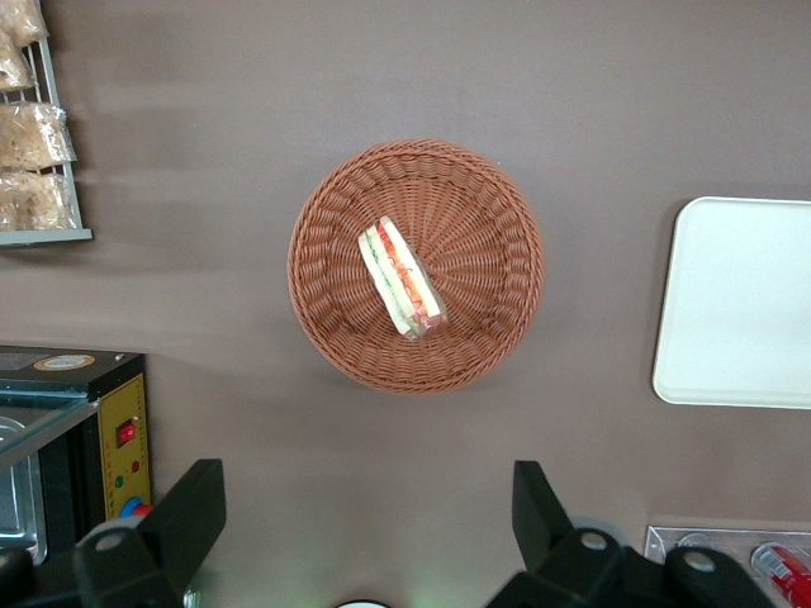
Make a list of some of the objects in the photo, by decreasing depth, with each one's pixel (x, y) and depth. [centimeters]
1. clear plastic tray: [739, 545]; 68.6 cm
2. white rectangular tray: [735, 329]; 62.8 cm
3. round brown wicker basket: [478, 240]; 59.4 cm
4. bagged bread: [46, 203]; 57.0 cm
5. gray metal rack: [38, 53]; 56.8 cm
6. bagged bread: [10, 199]; 55.8 cm
7. bagged bread: [33, 136]; 55.2 cm
8. black and yellow machine: [75, 452]; 52.7 cm
9. wrapped sandwich: [415, 308]; 50.3 cm

